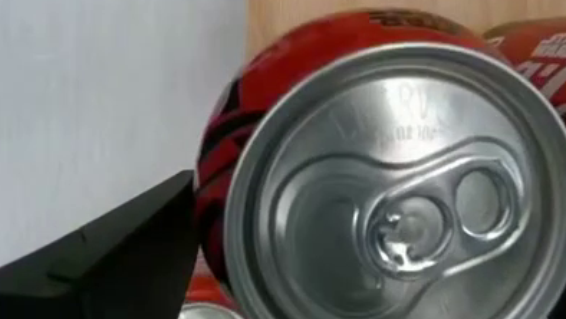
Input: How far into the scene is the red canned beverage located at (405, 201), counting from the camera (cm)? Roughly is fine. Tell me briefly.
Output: Somewhere near 7 centimetres.
